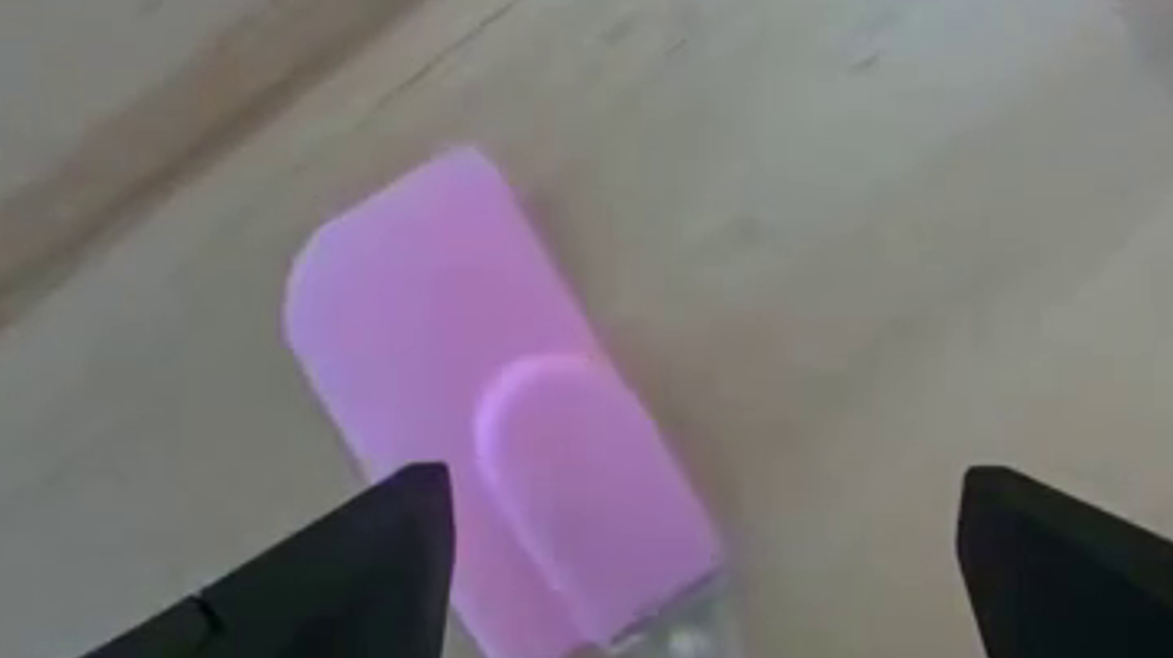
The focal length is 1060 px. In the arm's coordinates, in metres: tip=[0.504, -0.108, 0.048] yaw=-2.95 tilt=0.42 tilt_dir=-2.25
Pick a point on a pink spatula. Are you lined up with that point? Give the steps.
Pink spatula: at (493, 395)
Where the gripper would land: (640, 466)
Gap right in the picture ≈ -0.018 m
Gap up in the picture ≈ 0.010 m
Picture right, in the arm's axes = (cos(yaw), sin(yaw)) = (cos(-2.95), sin(-2.95)) = (-0.982, -0.190)
Picture up, in the arm's axes = (-sin(yaw), cos(yaw)) = (0.190, -0.982)
Move = gap right × picture right + gap up × picture up = -0.018 × (-0.982, -0.190) + 0.010 × (0.190, -0.982) = (0.020, -0.006) m
Goal = tip + move = (0.504, -0.108) + (0.020, -0.006) = (0.524, -0.114) m
Length of the move = √(0.020² + (-0.006)²) = 0.021 m
Lined up (within 0.02 m)? 0.021 ≥ 0.02, so no
